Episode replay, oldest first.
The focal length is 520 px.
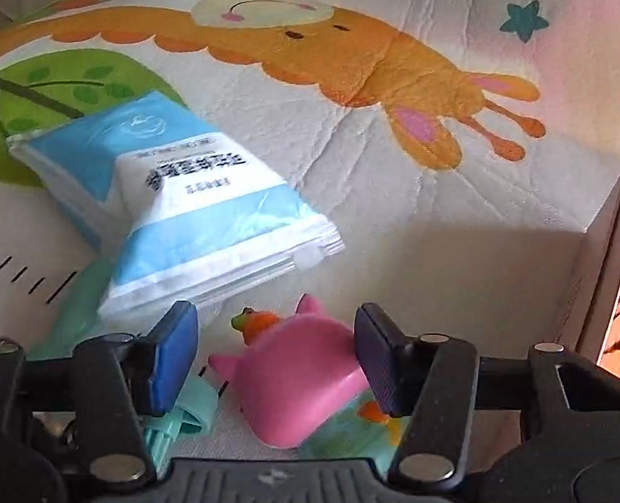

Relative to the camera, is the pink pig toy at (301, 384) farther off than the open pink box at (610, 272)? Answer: No
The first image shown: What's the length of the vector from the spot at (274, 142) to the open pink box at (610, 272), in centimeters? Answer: A string stretched from the spot at (274, 142) to the open pink box at (610, 272) would measure 18.7 centimetres.
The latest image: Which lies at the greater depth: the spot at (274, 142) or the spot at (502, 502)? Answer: Between the spot at (274, 142) and the spot at (502, 502), the more distant from the lens is the spot at (274, 142).
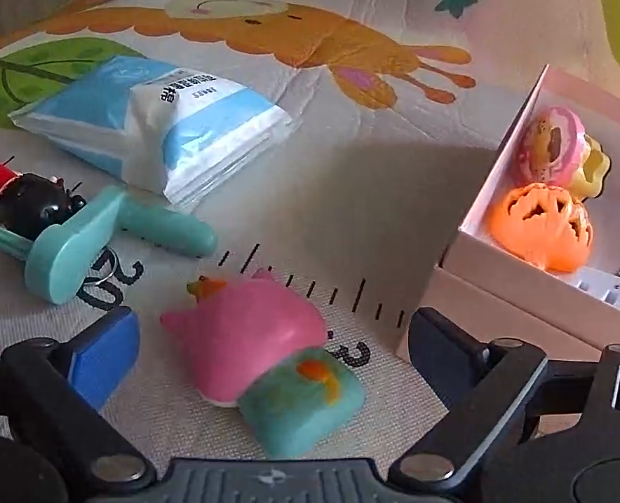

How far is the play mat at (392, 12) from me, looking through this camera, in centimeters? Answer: The z-distance from the camera to the play mat at (392, 12) is 51.7 centimetres.
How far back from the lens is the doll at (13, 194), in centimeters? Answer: From the lens, the doll at (13, 194) is about 19.9 centimetres away.
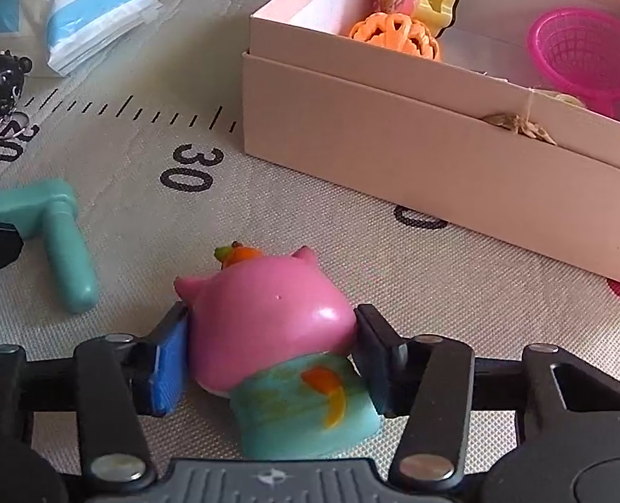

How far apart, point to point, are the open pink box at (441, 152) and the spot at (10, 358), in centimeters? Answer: The direct distance between the open pink box at (441, 152) and the spot at (10, 358) works out to 16.0 centimetres.
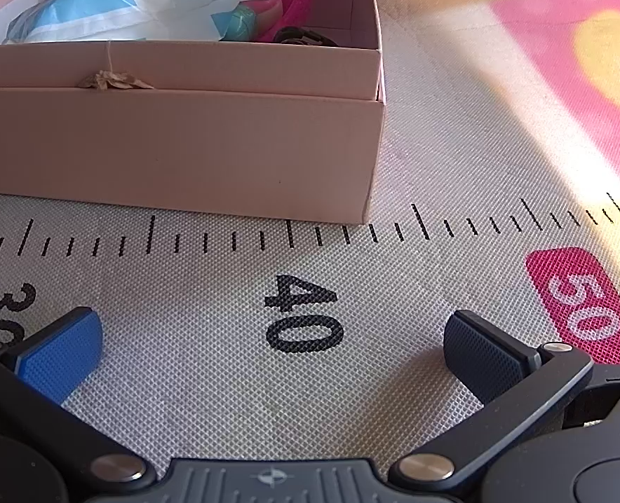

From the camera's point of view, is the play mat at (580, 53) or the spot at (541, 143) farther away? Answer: In this photo, of the spot at (541, 143) and the play mat at (580, 53), the more distant one is the play mat at (580, 53).
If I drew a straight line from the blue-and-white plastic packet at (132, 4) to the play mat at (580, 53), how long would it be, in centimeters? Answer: The blue-and-white plastic packet at (132, 4) and the play mat at (580, 53) are 26.9 centimetres apart.
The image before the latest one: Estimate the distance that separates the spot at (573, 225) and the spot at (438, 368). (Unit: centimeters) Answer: The actual distance between the spot at (573, 225) and the spot at (438, 368) is close to 13.2 centimetres.
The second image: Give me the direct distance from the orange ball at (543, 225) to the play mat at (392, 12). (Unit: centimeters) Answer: Straight-line distance, the orange ball at (543, 225) to the play mat at (392, 12): 37.0 centimetres.
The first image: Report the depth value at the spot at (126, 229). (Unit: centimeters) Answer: The spot at (126, 229) has a depth from the camera of 18.5 centimetres.
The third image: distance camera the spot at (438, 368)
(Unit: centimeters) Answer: The photo places the spot at (438, 368) at a depth of 8.7 centimetres.
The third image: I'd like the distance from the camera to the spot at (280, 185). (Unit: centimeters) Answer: Along the camera's viewing axis, the spot at (280, 185) is 22.4 centimetres out.
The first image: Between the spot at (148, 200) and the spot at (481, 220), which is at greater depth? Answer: Measured from the camera, the farther of the spot at (148, 200) and the spot at (481, 220) is the spot at (481, 220).
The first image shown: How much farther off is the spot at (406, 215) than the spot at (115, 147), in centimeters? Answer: Relative to the camera, the spot at (406, 215) is deeper than the spot at (115, 147) by 6.7 centimetres.
